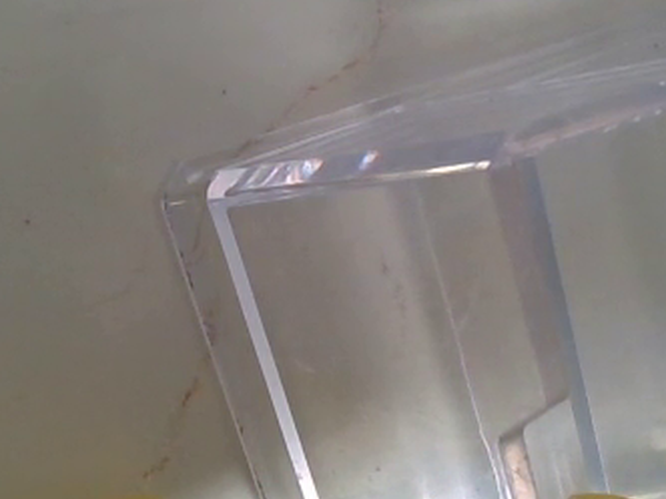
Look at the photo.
[request] The spot at column 65, row 177 and the spot at column 520, row 179: how much farther off is the second one?
a. 1.4 centimeters b. 4.5 centimeters c. 0.8 centimeters d. 2.5 centimeters
[reply] d.
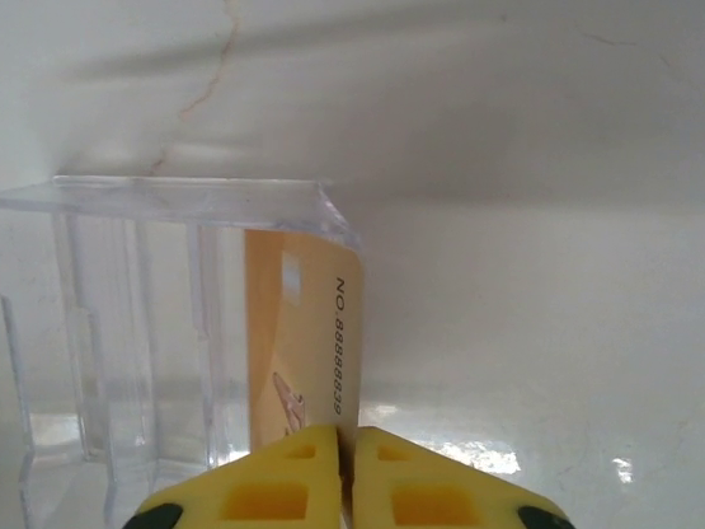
[request] The spot at column 296, row 524 and the spot at column 64, row 257: how much farther off is the second one?
a. 3.8 centimeters b. 11.0 centimeters c. 6.4 centimeters d. 18.8 centimeters
[reply] b.
